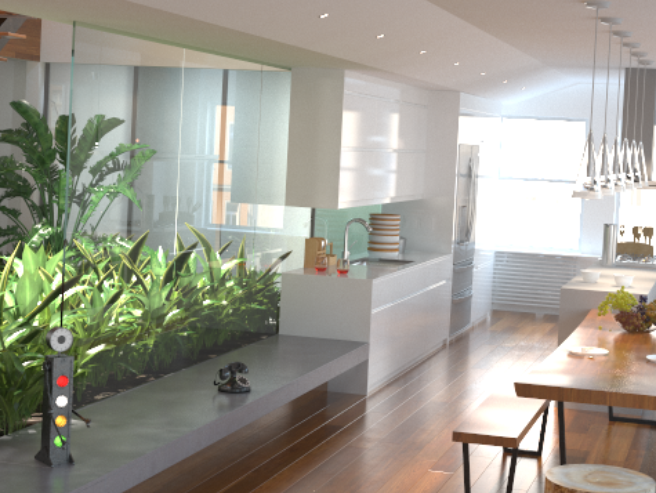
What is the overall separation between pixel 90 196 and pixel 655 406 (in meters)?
2.90

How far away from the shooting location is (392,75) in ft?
29.3

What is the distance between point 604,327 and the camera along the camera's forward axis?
7407mm

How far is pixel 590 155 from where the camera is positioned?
6033mm

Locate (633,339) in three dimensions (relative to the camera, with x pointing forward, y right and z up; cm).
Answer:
(701, 177, -54)

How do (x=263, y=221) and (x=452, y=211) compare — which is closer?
(x=263, y=221)

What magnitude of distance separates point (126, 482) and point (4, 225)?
5046 mm

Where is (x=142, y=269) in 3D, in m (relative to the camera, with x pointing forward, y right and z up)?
(6.77, -0.99, -0.12)

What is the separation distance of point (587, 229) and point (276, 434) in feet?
21.6

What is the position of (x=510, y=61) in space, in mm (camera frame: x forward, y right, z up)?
(9655, 1455, 1479)

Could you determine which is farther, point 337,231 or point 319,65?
point 337,231

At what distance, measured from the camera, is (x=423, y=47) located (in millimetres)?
7859

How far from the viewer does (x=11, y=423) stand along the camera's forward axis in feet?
18.5

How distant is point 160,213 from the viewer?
692cm

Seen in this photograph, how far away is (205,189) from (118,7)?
2.39 metres

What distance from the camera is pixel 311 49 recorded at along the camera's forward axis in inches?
271

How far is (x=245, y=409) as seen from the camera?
6.47m

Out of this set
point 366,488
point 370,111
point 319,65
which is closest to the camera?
point 366,488

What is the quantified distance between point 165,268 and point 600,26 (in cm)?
291

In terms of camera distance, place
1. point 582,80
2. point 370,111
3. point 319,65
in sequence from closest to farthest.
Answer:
1. point 319,65
2. point 370,111
3. point 582,80

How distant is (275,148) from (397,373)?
2.11 m

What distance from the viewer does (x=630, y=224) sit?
13039 millimetres

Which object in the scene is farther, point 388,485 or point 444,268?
point 444,268
